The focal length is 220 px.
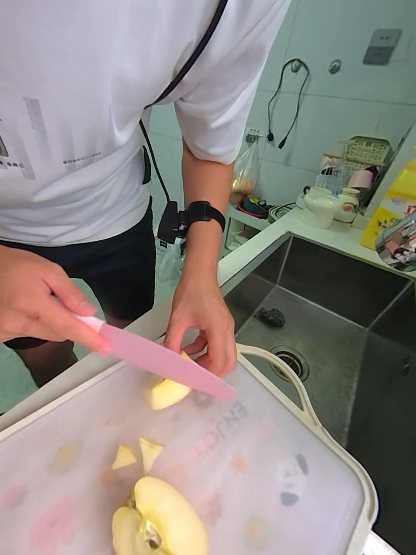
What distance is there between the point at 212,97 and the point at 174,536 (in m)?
0.41

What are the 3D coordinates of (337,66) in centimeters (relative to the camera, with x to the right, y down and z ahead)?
(57.5, -93.4, 99.1)

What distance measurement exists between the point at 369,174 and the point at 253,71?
0.94 m

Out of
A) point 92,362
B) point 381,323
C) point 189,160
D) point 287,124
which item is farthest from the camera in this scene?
point 287,124

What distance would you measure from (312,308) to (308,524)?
670mm

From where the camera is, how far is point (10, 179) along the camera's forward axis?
0.659 ft

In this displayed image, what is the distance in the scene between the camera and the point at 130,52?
0.17 metres

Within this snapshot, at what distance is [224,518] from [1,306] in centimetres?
28.3

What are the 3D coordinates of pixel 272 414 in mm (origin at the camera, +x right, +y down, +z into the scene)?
(84, 176, 288)

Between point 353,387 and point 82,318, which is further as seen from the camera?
point 353,387

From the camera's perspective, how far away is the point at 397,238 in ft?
0.76

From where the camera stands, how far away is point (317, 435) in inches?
10.81

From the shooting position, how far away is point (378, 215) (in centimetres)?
69.0

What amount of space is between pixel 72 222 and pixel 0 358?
1253 millimetres

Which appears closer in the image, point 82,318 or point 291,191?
point 82,318

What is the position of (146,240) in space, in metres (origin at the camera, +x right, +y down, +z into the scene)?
(-0.152, -0.090, 0.550)

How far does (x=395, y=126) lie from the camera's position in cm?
92.1

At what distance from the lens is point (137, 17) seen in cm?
15.5

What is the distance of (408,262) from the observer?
23.5 centimetres

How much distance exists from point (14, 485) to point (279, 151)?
151.4 cm

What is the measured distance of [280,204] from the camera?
127.4 centimetres

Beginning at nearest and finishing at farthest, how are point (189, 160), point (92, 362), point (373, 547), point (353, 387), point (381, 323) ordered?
point (373, 547), point (92, 362), point (189, 160), point (353, 387), point (381, 323)
